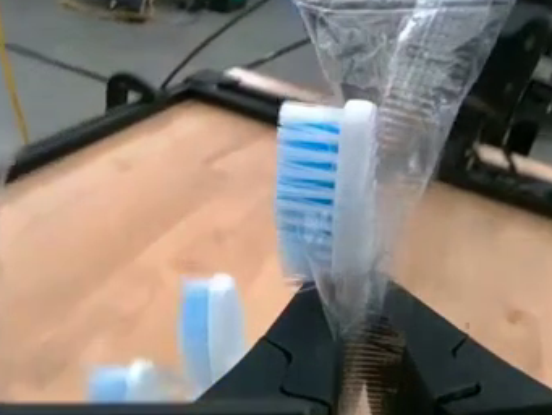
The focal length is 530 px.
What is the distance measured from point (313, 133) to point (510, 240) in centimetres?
52.4

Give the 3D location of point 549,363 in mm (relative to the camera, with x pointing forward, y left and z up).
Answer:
(404, -215, -123)

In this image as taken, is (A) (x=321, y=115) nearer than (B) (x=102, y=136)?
Yes

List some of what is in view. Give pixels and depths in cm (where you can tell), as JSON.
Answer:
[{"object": "wrapped toothbrush", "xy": [331, 201], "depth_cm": 9.4}, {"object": "clear plastic wrapper", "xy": [420, 15]}]

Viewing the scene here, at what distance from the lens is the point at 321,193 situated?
9.4cm

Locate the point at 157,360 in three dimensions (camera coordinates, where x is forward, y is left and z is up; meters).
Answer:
(0.351, 0.078, -0.101)

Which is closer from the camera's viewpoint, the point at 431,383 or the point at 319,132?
the point at 431,383

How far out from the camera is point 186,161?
591 mm

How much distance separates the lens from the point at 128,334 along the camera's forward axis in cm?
36.6

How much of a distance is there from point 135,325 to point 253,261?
12.0 cm

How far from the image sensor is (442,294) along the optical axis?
0.458m

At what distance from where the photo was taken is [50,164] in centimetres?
53.7

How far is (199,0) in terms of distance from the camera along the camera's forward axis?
4.653 m

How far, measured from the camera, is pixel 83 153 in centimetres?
56.7

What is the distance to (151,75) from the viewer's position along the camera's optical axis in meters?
3.248

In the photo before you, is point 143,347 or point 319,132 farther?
point 143,347

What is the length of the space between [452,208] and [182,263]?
0.323 m

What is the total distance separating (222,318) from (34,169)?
45.0 cm
